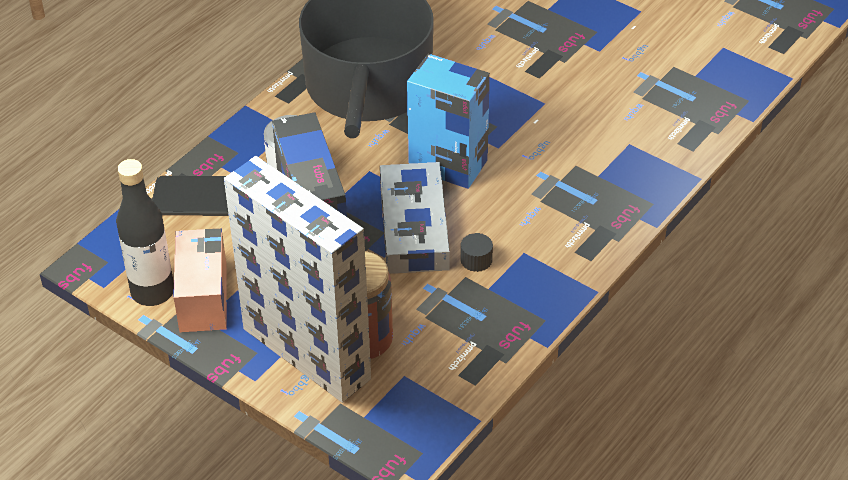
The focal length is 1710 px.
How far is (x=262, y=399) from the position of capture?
2.198m

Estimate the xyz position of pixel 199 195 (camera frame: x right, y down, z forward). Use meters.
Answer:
(-0.320, -0.063, 2.442)

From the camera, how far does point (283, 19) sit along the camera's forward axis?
3875 mm

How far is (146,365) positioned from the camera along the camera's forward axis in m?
3.183

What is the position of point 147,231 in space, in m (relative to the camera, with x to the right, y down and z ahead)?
(-0.357, -0.011, 2.210)

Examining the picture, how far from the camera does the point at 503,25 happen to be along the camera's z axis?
2.710 metres

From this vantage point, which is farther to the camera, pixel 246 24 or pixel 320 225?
pixel 246 24

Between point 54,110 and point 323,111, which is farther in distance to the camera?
point 54,110

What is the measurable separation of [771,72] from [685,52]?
13.6 cm

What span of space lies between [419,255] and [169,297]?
34.3cm

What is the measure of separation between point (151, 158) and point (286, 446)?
811 mm

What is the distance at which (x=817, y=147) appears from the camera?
11.716 feet

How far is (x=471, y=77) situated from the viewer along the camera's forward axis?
2368 mm

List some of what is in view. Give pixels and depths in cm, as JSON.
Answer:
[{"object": "cap", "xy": [476, 252], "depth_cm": 233.0}]

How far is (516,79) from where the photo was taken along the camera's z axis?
103.18 inches

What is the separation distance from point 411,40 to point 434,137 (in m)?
0.295

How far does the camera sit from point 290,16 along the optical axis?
3.882 meters

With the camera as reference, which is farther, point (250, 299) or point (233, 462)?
point (233, 462)
